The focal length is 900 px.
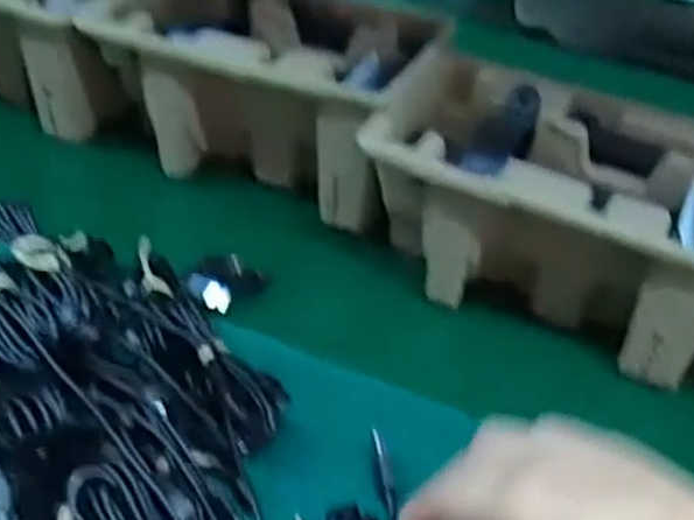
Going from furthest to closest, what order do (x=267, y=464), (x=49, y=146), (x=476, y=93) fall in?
(x=49, y=146) → (x=476, y=93) → (x=267, y=464)

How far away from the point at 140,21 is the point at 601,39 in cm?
48.8

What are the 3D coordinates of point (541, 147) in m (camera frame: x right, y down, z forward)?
(0.122, -0.070, 0.563)

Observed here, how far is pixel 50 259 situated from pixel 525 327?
29.9cm

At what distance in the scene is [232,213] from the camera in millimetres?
661

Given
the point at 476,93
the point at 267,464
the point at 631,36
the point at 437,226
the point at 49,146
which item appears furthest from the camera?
the point at 631,36

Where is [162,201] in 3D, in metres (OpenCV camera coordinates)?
(-0.137, -0.044, 0.673)

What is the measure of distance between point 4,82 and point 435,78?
0.333m

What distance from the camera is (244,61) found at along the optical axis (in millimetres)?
567

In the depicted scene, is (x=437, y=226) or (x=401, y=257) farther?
(x=401, y=257)

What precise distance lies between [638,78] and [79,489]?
710mm

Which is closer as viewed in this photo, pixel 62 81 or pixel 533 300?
pixel 533 300

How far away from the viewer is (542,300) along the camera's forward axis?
1.854 ft

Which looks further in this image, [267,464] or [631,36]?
[631,36]

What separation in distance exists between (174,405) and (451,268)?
19.7 cm

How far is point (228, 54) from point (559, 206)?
0.232m

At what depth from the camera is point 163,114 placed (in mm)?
625

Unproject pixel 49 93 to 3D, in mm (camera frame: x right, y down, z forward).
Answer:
(-213, -119, 648)

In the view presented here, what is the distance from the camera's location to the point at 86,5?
24.56 inches

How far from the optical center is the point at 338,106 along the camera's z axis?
552 mm

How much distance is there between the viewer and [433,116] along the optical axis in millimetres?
608

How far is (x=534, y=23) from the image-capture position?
910mm

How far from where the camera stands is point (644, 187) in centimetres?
56.1
